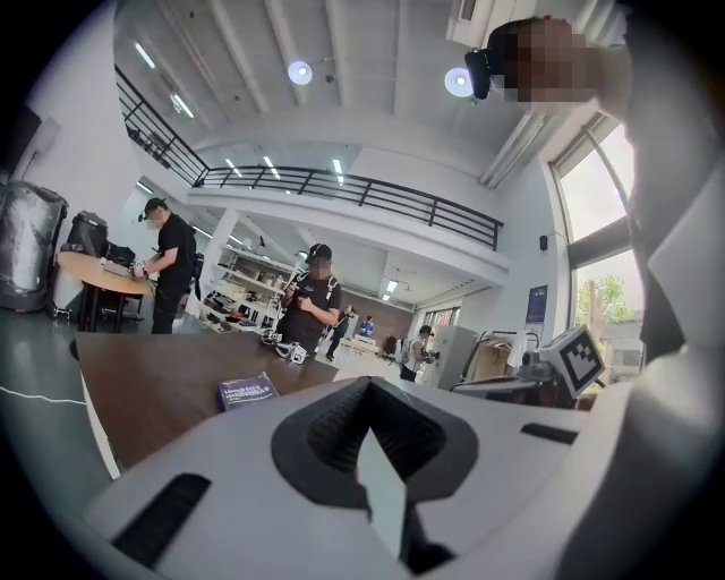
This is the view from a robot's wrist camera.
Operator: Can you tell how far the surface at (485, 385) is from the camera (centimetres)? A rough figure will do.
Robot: ~18 cm
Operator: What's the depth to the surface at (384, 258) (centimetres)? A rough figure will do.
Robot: ~380 cm
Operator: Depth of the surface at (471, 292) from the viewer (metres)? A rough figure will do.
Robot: ~3.30 m
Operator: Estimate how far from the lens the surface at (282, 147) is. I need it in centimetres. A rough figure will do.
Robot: ~437 cm
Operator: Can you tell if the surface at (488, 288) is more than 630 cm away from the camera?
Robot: No
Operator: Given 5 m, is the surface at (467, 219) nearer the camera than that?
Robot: Yes
